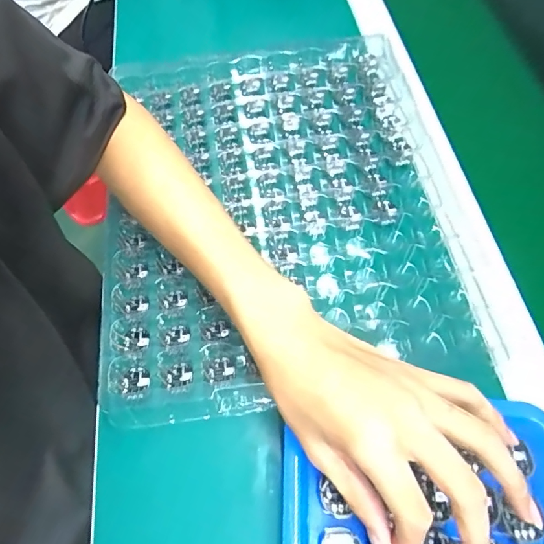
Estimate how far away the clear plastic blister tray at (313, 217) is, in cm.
38.6
